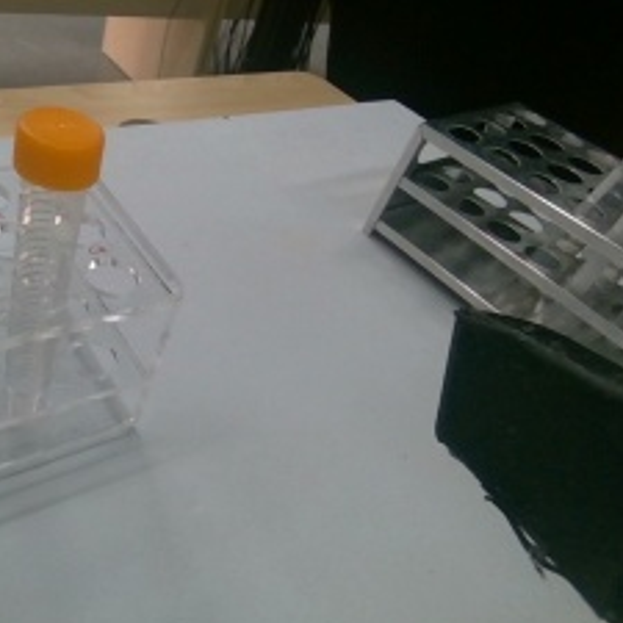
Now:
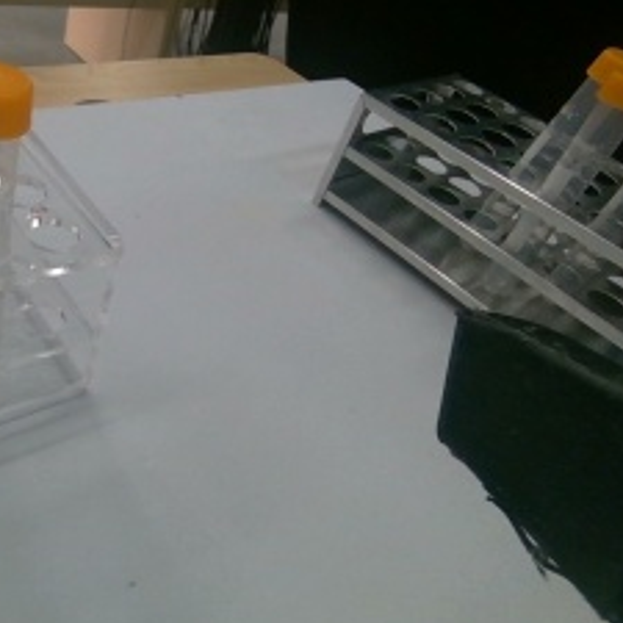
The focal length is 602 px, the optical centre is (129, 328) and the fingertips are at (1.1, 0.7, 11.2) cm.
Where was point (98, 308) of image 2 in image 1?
[153, 352]
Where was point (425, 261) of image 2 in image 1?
[478, 295]
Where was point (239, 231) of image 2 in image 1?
[288, 261]
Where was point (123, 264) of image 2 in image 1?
[181, 307]
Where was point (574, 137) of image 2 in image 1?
out of view
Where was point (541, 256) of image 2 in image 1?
[607, 297]
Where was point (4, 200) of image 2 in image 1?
[66, 245]
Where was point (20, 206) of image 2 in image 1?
[80, 247]
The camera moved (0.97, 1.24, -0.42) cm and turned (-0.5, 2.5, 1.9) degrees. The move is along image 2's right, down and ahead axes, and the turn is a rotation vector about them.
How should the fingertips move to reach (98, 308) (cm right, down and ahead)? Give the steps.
Same point in image 1: (153, 352)
Lens distortion: small
Without the rotation = (153, 352) rotated by (0.5, -2.5, -1.9) degrees = (127, 346)
Parallax in y = 346 - 308 = 38 px
Pixels from centre = 346 - 328 = 18 px
Depth = (focal length * move down - pixels from centre * move ahead) / parallax = (602 * 1.24 - 18 * (-0.42)) / 38 = (746.48 - (-7.56)) / 38 = 754.04 / 38 = 19.8 cm
Right of the camera = (x - centre x) * depth / focal length = (98 - 129) * 19.8 / 602 = -1.0 cm
Down from the camera = (y - centre y) * depth / focal length = (308 - 328) * 19.8 / 602 = -0.7 cm
Offset = (right, down, depth) - fingertips = (-1.0, -0.7, 19.8) - (1.1, 0.7, 11.2) = (-2.1, -1.4, 8.6) cm
Between the fingers? no
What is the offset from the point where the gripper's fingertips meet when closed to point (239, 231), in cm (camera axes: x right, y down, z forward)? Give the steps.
Same point in image 1: (288, 261)
Lens distortion: small
Without the rotation = (288, 261) rotated by (0.5, -2.5, -1.9) degrees = (258, 252)
Parallax in y = 252 - 231 = 21 px
Pixels from centre = 252 - 328 = -76 px
Depth = (focal length * move down - pixels from centre * move ahead) / parallax = (602 * 1.24 - (-76) * (-0.42)) / 21 = (746.48 - 31.92) / 21 = 714.56 / 21 = 34.0 cm
Right of the camera = (x - centre x) * depth / focal length = (239 - 129) * 34.0 / 602 = 6.2 cm
Down from the camera = (y - centre y) * depth / focal length = (231 - 328) * 34.0 / 602 = -5.5 cm
Offset = (right, down, depth) - fingertips = (6.2, -5.5, 34.0) - (1.1, 0.7, 11.2) = (5.1, -6.2, 22.8) cm
Between the fingers? no
